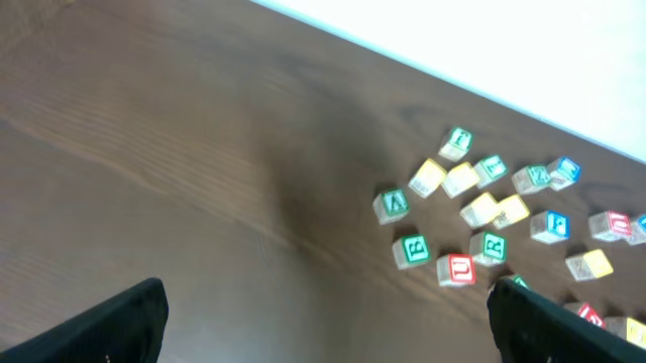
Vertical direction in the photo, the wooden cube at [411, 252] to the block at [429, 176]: up.
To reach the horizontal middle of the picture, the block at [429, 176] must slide left.
